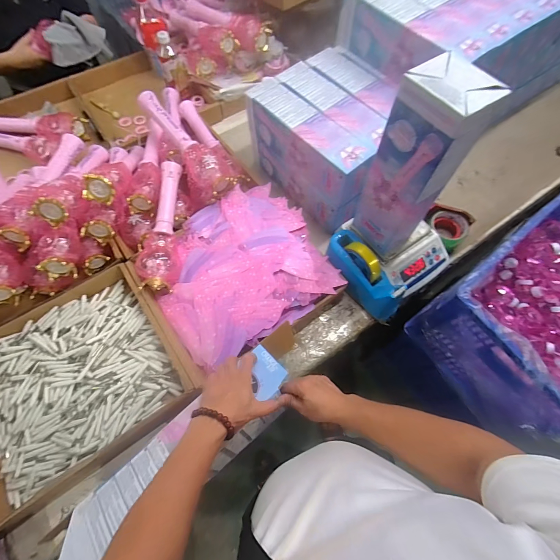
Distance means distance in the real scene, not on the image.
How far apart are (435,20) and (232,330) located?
0.78 m

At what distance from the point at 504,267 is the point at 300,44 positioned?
980 millimetres

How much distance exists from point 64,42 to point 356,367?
5.330ft

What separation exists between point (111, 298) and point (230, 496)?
0.91 m

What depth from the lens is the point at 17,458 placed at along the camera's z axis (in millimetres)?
543

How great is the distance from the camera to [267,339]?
0.57 meters

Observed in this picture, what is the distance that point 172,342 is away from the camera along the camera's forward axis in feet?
2.00

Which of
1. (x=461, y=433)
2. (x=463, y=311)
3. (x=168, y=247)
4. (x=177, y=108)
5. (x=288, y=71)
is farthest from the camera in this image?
(x=177, y=108)

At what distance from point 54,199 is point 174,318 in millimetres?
332

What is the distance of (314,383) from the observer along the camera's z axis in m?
0.52

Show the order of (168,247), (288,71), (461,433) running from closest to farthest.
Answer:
(461,433), (168,247), (288,71)

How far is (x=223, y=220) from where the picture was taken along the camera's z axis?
0.72 meters

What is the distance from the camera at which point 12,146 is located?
34.11 inches

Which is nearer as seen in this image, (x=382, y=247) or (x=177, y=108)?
(x=382, y=247)

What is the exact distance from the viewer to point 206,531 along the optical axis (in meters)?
1.06

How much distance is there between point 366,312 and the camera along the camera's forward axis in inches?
26.77

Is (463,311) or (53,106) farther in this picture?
(53,106)

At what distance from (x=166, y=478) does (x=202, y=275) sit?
1.297ft

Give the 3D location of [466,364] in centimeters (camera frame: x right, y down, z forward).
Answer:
(40.9, 18.5, 65.6)

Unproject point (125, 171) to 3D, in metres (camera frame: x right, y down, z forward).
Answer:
(-0.358, -0.253, 0.693)

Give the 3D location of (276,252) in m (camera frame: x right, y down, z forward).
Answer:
(-0.007, -0.062, 0.670)

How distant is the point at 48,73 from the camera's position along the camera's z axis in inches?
44.77

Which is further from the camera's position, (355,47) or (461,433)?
(355,47)
